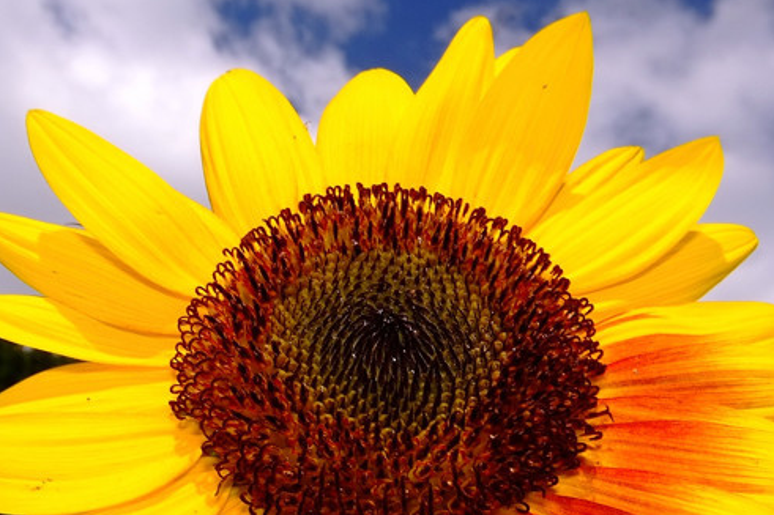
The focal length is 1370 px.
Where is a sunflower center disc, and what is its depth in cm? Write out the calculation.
Location: (387, 367)
Edge pixels: (171, 364), (601, 372)
Apparent span = sqrt((601 - 171)^2 + (372 - 364)^2) = 430 px
True span: about 6.7 cm
Distance from the camera = focal length * true span / apparent span = 1370 * 6.7 / 430 = 21.3 cm
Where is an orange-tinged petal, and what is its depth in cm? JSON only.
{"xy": [749, 462], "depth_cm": 19.3}
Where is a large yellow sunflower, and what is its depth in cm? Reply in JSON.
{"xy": [391, 435], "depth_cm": 20.5}
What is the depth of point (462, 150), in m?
0.228
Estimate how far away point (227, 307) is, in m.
0.223
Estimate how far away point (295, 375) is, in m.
0.216
